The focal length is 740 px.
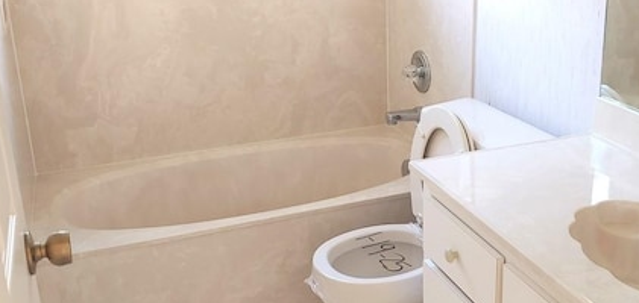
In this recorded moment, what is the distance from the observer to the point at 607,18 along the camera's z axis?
1815 mm

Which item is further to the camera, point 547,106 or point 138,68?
point 138,68

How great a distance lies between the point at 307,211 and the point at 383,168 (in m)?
0.78

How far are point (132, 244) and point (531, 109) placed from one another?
4.38ft

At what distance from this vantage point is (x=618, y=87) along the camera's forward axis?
180 cm

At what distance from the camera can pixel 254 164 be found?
324 cm

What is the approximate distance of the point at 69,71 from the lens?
2.95m

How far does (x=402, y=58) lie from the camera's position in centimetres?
318

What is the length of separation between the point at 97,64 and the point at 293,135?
892 millimetres

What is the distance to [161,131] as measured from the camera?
314 cm

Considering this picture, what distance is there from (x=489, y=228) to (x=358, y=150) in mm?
1945

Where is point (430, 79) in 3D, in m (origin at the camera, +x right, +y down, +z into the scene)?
(0.44, -0.29, 2.94)

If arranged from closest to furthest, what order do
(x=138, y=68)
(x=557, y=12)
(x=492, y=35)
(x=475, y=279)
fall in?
(x=475, y=279) < (x=557, y=12) < (x=492, y=35) < (x=138, y=68)

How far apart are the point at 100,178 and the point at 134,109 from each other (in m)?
0.30

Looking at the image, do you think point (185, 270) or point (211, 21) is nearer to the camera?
point (185, 270)

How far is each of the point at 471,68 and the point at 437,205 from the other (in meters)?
1.09

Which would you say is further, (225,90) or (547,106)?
(225,90)

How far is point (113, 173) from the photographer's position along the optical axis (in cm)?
305

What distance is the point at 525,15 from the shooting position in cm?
219

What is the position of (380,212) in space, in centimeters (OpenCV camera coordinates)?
(22, 22, 267)

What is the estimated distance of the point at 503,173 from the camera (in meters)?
1.61

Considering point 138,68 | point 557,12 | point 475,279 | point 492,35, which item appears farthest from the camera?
point 138,68

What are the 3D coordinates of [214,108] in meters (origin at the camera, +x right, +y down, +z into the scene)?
(-0.44, -0.18, 3.19)
